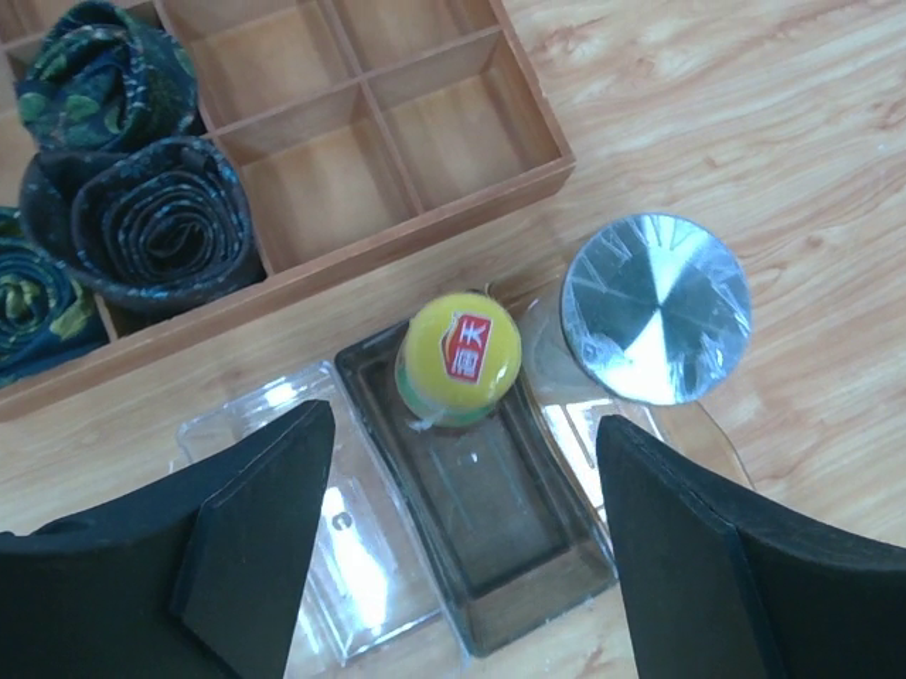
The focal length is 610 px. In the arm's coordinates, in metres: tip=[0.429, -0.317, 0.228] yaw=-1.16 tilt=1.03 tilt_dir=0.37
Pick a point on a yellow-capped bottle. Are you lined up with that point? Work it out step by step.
Yellow-capped bottle: pixel (460, 350)
Going straight down, the gripper lands at: (456, 425)
Offset right in the picture ≈ 0.000 m
Offset up in the picture ≈ 0.021 m
Picture right, in the arm's axes = (cos(yaw), sin(yaw)) = (cos(-1.16), sin(-1.16)) = (0.399, -0.917)
Picture up, in the arm's axes = (-sin(yaw), cos(yaw)) = (0.917, 0.399)
Move = offset right · picture right + offset up · picture up = 0.000 · (0.399, -0.917) + 0.021 · (0.917, 0.399) = (0.019, 0.008) m
Target = tip + move = (0.429, -0.317) + (0.019, 0.008) = (0.448, -0.309) m
Length of the move = √(0.019² + 0.008²) = 0.021 m
Lined up (within 0.02 m)? 0.021 ≥ 0.02, so no
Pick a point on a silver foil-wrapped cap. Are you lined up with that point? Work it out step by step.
Silver foil-wrapped cap: pixel (656, 293)
Going straight down, the gripper lands at: (456, 425)
Offset right in the picture ≈ 0.070 m
Offset up in the picture ≈ 0.048 m
Picture right, in the arm's axes = (cos(yaw), sin(yaw)) = (cos(-1.16), sin(-1.16)) = (0.399, -0.917)
Picture up, in the arm's axes = (-sin(yaw), cos(yaw)) = (0.917, 0.399)
Move = offset right · picture right + offset up · picture up = 0.070 · (0.399, -0.917) + 0.048 · (0.917, 0.399) = (0.072, -0.045) m
Target = tip + move = (0.429, -0.317) + (0.072, -0.045) = (0.501, -0.362) m
Length of the move = √(0.072² + (-0.045)²) = 0.085 m
Lined up (within 0.02 m)? 0.085 ≥ 0.02, so no
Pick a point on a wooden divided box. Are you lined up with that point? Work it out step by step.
Wooden divided box: pixel (381, 123)
Going straight down, the gripper lands at: (456, 425)
Offset right in the picture ≈ -0.037 m
Offset up in the picture ≈ 0.165 m
Picture right, in the arm's axes = (cos(yaw), sin(yaw)) = (cos(-1.16), sin(-1.16)) = (0.399, -0.917)
Picture up, in the arm's axes = (-sin(yaw), cos(yaw)) = (0.917, 0.399)
Move = offset right · picture right + offset up · picture up = -0.037 · (0.399, -0.917) + 0.165 · (0.917, 0.399) = (0.137, 0.100) m
Target = tip + move = (0.429, -0.317) + (0.137, 0.100) = (0.566, -0.217) m
Length of the move = √(0.137² + 0.100²) = 0.170 m
Lined up (within 0.02 m)? 0.170 ≥ 0.02, so no
